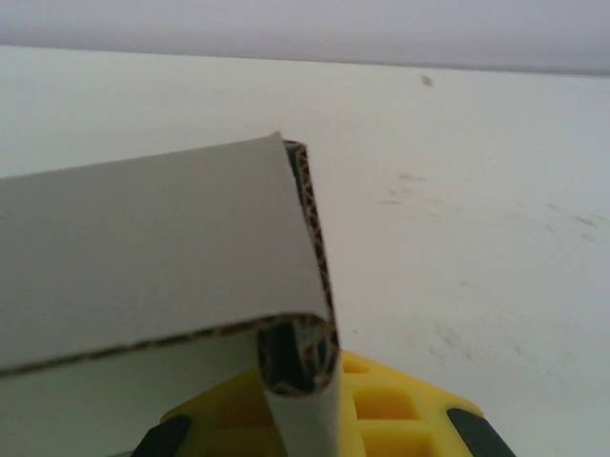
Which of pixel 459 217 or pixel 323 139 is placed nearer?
pixel 459 217

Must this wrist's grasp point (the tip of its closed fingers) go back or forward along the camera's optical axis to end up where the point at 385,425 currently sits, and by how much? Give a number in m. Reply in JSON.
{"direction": "back", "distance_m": 0.034}

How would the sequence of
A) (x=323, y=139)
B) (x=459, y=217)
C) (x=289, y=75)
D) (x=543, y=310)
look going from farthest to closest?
(x=289, y=75) > (x=323, y=139) > (x=459, y=217) > (x=543, y=310)

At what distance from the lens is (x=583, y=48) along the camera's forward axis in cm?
37.5

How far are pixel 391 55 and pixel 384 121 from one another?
90 millimetres

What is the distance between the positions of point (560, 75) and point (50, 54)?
535 millimetres

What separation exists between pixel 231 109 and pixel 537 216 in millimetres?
282

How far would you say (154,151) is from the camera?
32.2 cm

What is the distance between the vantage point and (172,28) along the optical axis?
14.16 inches

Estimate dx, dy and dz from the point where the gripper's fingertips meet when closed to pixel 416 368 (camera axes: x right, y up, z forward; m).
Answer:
(0.071, -0.058, 0.151)

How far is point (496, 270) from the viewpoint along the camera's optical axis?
279 millimetres

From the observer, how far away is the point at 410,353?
9.82 inches

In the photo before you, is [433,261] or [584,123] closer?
[433,261]

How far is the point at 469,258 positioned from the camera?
283mm

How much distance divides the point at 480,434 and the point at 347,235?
0.772 ft

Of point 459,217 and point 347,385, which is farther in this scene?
point 459,217

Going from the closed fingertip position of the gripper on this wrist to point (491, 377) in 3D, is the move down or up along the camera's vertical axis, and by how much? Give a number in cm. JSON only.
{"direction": "down", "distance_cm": 6.3}

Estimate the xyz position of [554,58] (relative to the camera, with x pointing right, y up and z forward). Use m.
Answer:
(0.259, 0.177, 0.385)

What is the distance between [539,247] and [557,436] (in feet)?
0.434

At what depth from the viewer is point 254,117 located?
34.4 cm

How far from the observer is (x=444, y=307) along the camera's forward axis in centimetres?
26.5

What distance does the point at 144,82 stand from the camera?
1.185 ft

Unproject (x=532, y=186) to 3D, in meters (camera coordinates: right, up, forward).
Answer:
(0.193, 0.036, 0.315)

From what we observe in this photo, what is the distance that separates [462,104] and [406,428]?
0.362 meters

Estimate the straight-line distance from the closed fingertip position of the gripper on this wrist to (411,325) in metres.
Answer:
0.182

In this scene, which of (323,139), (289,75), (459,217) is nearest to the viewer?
(459,217)

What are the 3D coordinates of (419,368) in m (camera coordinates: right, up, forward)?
(0.075, -0.093, 0.245)
